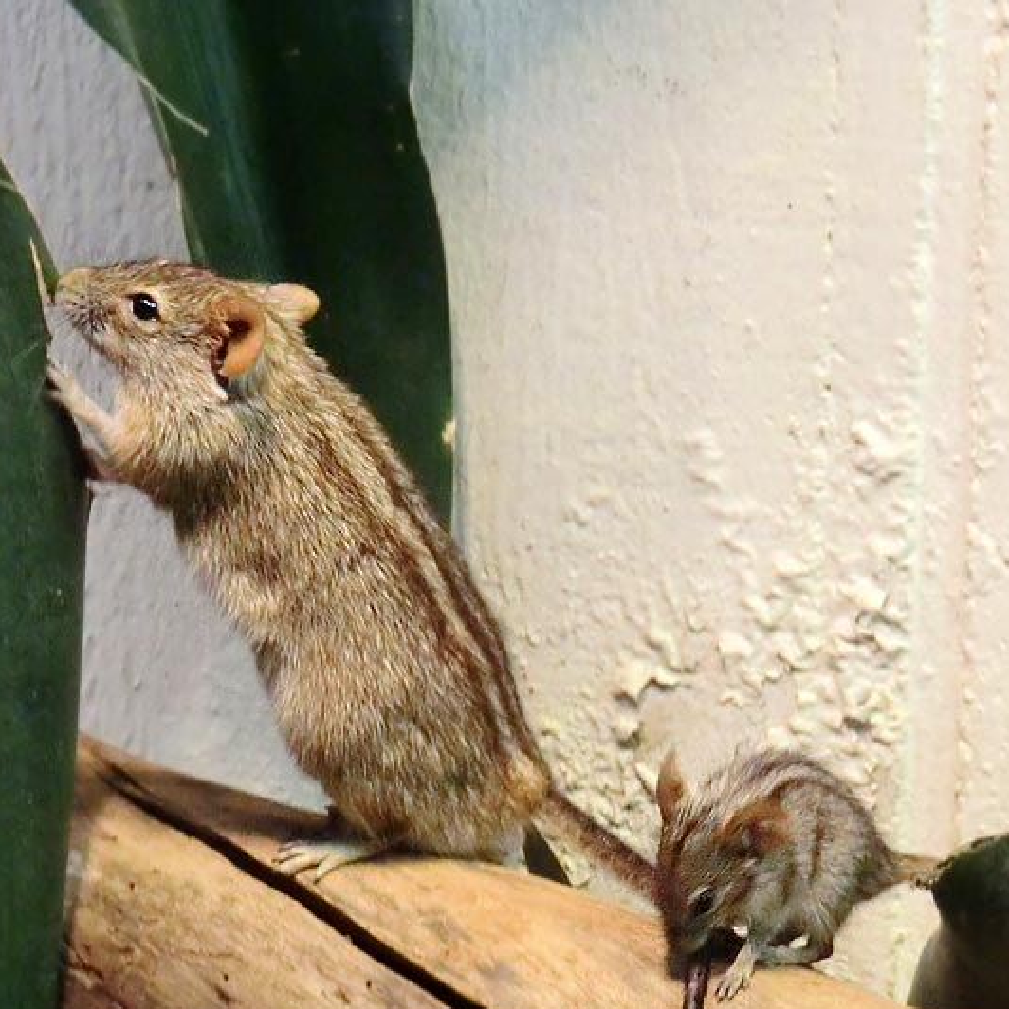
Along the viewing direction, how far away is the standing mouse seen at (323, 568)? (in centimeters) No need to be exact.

39 cm or so.

